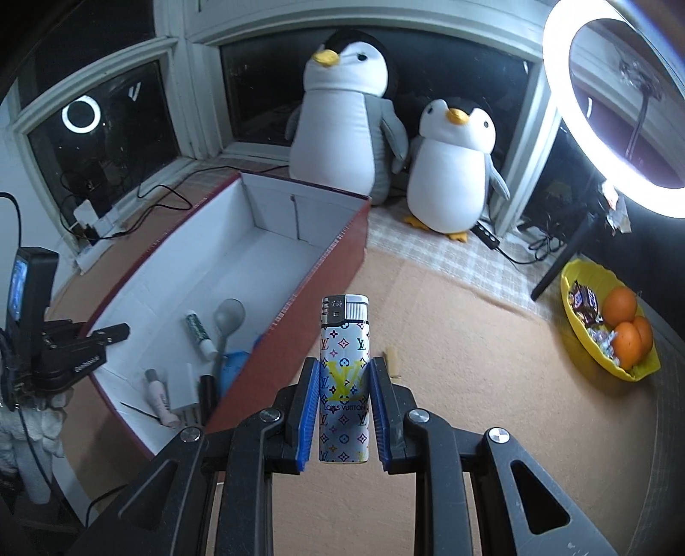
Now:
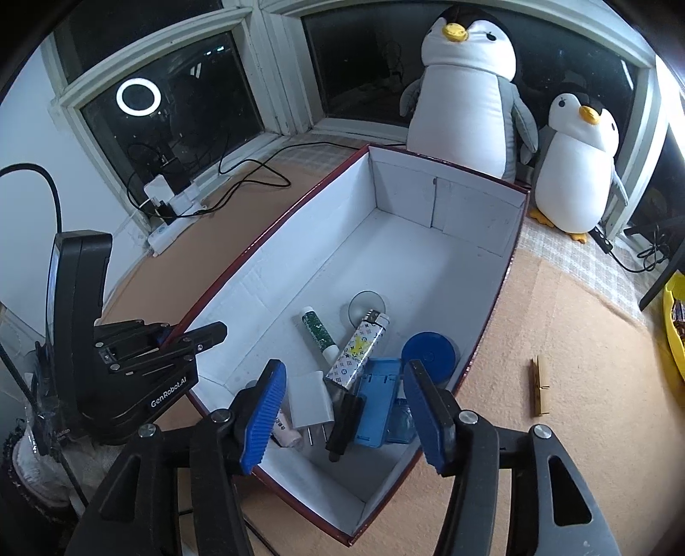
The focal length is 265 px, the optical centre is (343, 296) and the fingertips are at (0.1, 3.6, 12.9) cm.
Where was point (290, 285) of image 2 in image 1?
[174, 295]
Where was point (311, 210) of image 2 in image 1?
[188, 230]
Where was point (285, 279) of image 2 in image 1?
[170, 290]
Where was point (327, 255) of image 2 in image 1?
[208, 268]
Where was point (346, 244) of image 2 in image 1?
[224, 258]
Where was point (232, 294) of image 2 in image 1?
[125, 301]
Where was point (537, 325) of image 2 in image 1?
[392, 320]
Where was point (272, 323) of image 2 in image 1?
[162, 327]
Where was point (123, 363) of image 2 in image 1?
[58, 344]
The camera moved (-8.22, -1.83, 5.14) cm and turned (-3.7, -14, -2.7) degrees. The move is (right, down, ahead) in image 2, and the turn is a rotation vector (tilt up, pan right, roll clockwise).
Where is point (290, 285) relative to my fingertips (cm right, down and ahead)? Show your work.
Same point in image 1: (174, 295)
Lens distortion: too large to triangulate
Estimated depth ≈ 27.8 cm
Right of the camera = (x − centre x) × depth ÷ focal length = (290 − 343) × 27.8 ÷ 265 = -5.6 cm
Down from the camera = (y − centre y) × depth ÷ focal length = (285 − 296) × 27.8 ÷ 265 = -1.2 cm
From the fingertips = (right, down, depth) − fingertips = (-5.6, -1.2, 27.8) − (0.1, 3.6, 12.9) = (-5.7, -4.8, 14.9) cm
If I closed now, would that point be between the fingertips? no
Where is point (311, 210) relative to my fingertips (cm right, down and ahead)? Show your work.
Same point in image 1: (188, 230)
Lens distortion: too large to triangulate
Estimated depth ≈ 24.6 cm
Right of the camera ≈ -3.1 cm
Down from the camera ≈ -8.4 cm
From the fingertips = (right, down, depth) − fingertips = (-3.1, -8.4, 24.6) − (0.1, 3.6, 12.9) = (-3.2, -12.0, 11.7) cm
If I closed now, would that point be between the fingertips? no
